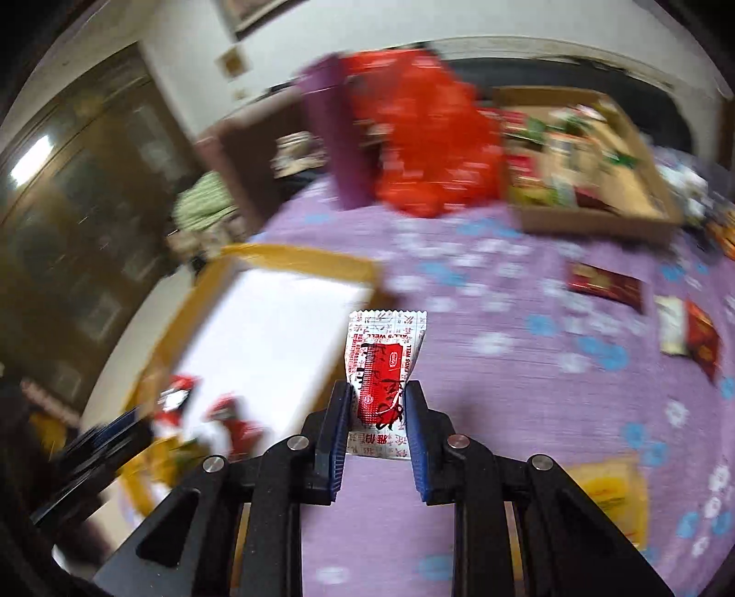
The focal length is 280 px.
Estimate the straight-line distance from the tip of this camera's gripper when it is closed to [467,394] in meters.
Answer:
0.09

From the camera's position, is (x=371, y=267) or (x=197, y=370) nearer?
(x=371, y=267)

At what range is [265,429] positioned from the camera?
21.3 cm

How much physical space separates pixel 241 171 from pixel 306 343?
3.933 ft

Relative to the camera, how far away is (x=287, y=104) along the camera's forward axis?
3.606ft

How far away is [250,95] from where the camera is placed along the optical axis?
5.407 feet

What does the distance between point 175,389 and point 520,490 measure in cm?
33.6

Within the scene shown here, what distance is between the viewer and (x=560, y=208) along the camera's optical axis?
0.689ft

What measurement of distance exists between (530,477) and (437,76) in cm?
34.7

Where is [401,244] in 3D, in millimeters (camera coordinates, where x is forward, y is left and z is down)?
(301, -29, -78)

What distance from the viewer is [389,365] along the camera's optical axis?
126mm

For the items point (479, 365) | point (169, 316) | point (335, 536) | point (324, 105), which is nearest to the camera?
point (335, 536)

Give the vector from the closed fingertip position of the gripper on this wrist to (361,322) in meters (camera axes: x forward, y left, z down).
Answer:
(0.012, 0.008, -0.033)

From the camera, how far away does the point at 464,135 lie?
260 millimetres

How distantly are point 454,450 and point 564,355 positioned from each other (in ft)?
0.53

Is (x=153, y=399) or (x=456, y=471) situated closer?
(x=456, y=471)

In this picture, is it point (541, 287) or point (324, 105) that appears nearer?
point (541, 287)

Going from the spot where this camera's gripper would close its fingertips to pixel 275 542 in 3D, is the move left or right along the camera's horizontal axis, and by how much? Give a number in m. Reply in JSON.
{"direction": "left", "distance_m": 0.022}

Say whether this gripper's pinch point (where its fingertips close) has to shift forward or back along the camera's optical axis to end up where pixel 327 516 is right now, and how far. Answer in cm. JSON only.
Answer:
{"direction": "forward", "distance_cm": 3.4}

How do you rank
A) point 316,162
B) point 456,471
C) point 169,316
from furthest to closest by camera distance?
1. point 169,316
2. point 316,162
3. point 456,471

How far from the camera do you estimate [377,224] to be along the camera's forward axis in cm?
33.2

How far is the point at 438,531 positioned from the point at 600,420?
0.449ft

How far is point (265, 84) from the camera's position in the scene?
1.53m

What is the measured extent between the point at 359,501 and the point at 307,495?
12.5cm

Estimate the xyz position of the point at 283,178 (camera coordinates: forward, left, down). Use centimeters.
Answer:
(118.9, 43.8, -65.6)

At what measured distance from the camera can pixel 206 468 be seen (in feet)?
0.21

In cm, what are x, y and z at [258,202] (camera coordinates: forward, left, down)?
(122.0, 56.9, -55.6)
